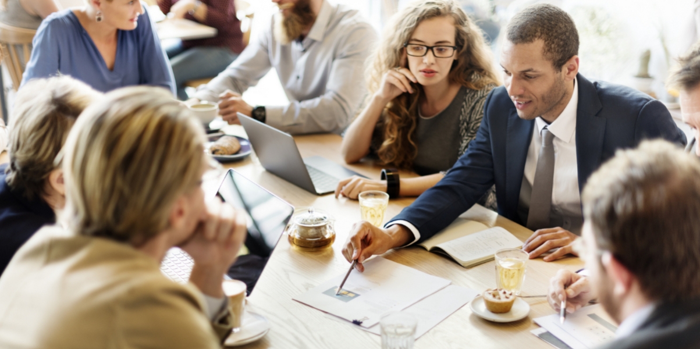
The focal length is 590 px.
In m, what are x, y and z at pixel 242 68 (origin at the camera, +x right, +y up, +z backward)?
(-0.56, 0.55, -3.11)

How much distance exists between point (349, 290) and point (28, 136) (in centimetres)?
75

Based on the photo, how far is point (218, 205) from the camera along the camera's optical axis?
3.27ft

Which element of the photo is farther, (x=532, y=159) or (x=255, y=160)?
(x=255, y=160)

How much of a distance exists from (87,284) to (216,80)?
2.46 meters

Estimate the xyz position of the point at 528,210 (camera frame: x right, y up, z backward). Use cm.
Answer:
(59, -12, -195)

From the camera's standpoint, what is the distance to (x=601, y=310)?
128cm

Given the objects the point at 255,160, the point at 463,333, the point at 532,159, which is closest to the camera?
the point at 463,333

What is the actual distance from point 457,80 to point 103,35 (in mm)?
1554

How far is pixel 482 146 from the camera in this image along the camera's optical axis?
2001 millimetres

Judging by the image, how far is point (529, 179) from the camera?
1.93 metres

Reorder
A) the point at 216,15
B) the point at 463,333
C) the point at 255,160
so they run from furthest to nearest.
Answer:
the point at 216,15 > the point at 255,160 > the point at 463,333

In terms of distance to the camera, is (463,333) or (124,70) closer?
(463,333)

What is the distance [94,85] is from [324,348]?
197 cm

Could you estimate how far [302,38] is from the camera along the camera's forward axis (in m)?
2.94

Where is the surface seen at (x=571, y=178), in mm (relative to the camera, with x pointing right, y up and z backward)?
(685, -14, -1830)

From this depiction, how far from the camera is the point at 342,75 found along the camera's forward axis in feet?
9.08

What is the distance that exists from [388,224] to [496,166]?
0.52 metres

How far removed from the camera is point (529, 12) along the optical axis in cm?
175

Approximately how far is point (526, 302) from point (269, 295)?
1.91 ft

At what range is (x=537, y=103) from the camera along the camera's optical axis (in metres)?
1.79

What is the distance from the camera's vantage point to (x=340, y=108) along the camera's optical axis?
2.72 m

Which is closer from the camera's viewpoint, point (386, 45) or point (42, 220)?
point (42, 220)
